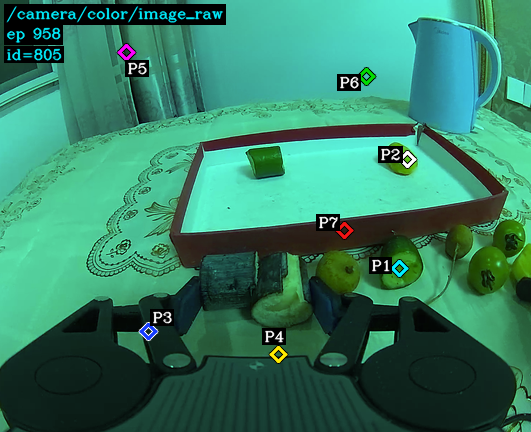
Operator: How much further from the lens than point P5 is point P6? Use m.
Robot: around 0.330 m
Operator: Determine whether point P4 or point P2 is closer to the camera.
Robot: point P4
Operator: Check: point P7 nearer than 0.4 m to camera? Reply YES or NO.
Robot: YES
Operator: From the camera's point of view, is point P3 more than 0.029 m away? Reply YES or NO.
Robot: YES
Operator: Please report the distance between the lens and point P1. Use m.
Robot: around 0.154 m
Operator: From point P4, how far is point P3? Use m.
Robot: around 0.090 m
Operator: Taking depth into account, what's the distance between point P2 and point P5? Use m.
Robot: around 0.918 m
